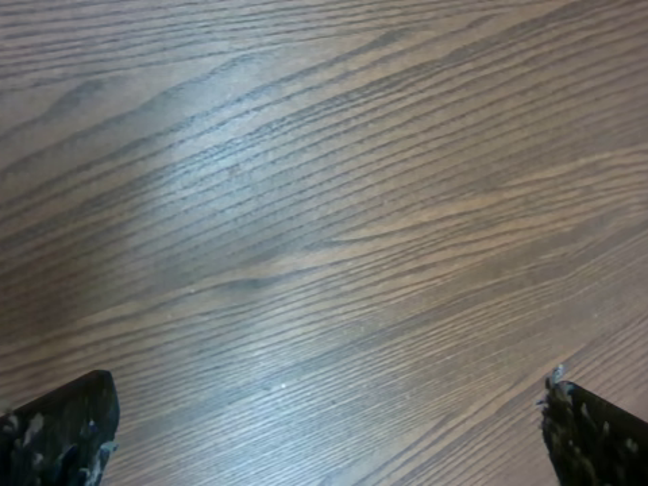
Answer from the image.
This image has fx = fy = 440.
- I need to know if point <101, 362> is closer than 4 inches to the camera. True or false?
- false
- How far from the camera would you say point <88, 330> is? In inches, please. A rough figure will do.
- Maybe 10 inches.
- Does point <307, 250> or point <76, 30> sit farther from the camera?
- My answer is point <307, 250>.
- I'm wondering how far point <142, 154> is from point <76, 30>. In inches, please. A rough figure will do.
- Looks like 3 inches.
